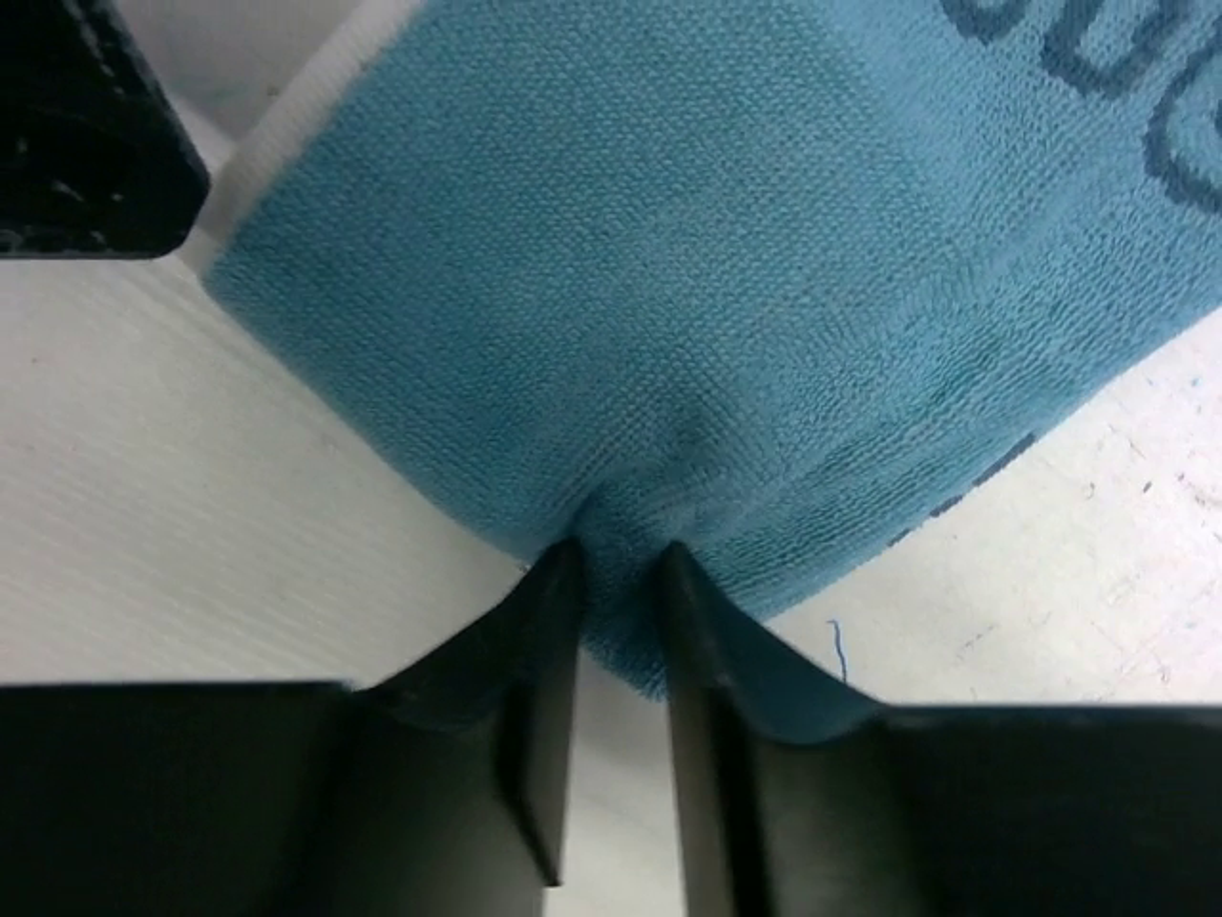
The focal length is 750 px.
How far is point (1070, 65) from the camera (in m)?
0.116
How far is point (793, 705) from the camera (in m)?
0.071
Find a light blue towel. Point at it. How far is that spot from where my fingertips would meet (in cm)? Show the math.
Where the fingertips would meet: at (619, 561), depth ≈ 14.9 cm
Light blue towel: at (728, 277), depth ≈ 11.8 cm
Forward = object depth - fingertip depth = 11.8 - 14.9 = -3.1 cm
Right of the fingertips ≈ 1.7 cm
Down from the fingertips ≈ -4.8 cm
Total distance = √(forward² + right² + down²) = √((-3.1)² + 1.7² + (-4.8)²) = 6.0 cm
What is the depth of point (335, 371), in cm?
11.9
